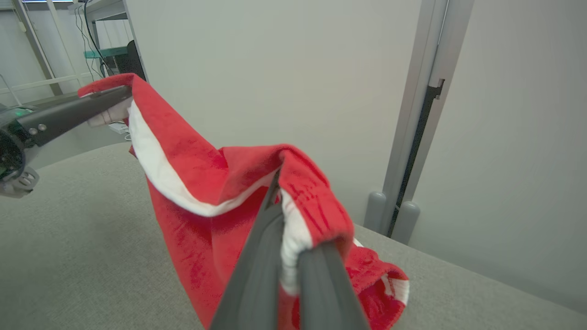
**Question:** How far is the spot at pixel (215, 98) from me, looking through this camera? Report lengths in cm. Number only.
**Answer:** 65.8

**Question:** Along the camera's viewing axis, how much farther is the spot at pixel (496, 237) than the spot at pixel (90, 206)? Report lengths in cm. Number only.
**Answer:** 8.5

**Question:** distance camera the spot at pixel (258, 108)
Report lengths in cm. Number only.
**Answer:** 57.9

